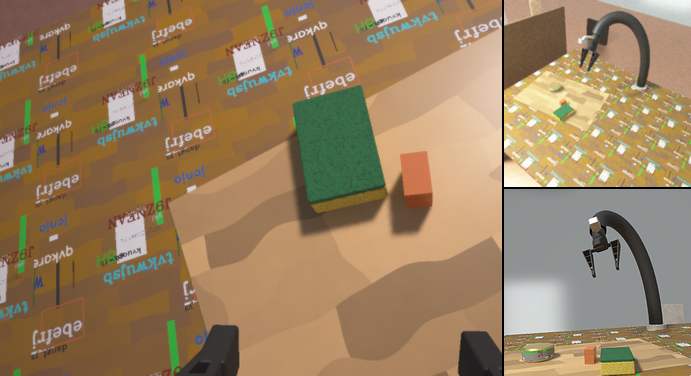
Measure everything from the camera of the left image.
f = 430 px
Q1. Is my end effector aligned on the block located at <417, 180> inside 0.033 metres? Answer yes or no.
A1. No.

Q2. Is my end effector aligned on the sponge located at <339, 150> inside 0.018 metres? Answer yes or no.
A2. No.

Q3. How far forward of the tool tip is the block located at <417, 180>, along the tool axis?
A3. 23.0 centimetres.

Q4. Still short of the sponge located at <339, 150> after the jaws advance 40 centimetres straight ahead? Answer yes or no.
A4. No.

